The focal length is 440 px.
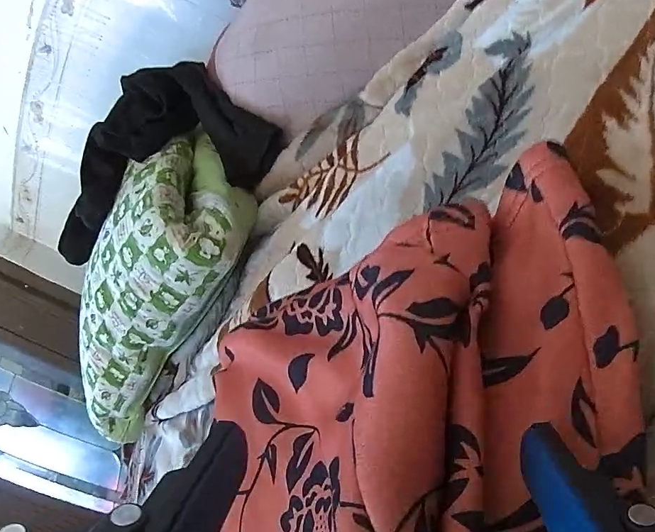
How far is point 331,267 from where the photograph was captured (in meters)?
0.34

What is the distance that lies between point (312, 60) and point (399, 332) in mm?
383

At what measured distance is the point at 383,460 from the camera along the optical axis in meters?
0.11

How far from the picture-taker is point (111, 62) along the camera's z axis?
727 millimetres

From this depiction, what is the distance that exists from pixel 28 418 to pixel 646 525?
128.5 cm

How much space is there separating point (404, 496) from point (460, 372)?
0.142 ft

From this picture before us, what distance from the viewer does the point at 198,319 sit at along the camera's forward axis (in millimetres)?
555

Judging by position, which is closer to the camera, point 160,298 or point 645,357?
point 645,357

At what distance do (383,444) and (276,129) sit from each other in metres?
0.42

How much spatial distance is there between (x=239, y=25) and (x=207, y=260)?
29.8cm

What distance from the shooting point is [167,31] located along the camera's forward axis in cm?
68.2

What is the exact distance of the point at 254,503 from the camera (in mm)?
191

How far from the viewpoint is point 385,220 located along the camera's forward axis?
30.4cm

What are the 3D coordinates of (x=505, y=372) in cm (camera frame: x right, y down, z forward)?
(5.9, 3.5, 13.3)

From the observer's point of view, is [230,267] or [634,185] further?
[230,267]

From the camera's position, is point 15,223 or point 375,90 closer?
point 375,90

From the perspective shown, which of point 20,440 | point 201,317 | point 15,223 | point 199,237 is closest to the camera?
point 199,237

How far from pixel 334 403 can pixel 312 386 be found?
0.02 m

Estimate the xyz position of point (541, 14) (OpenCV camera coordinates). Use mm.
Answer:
(145, -185, 246)

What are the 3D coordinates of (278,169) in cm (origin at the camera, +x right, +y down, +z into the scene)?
(-5.9, -11.4, 50.6)

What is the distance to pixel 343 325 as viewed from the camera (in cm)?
19.1

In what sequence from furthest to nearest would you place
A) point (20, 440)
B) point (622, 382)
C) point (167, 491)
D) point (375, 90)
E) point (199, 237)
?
point (20, 440), point (199, 237), point (375, 90), point (622, 382), point (167, 491)

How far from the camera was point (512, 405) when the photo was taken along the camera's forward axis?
0.409 ft
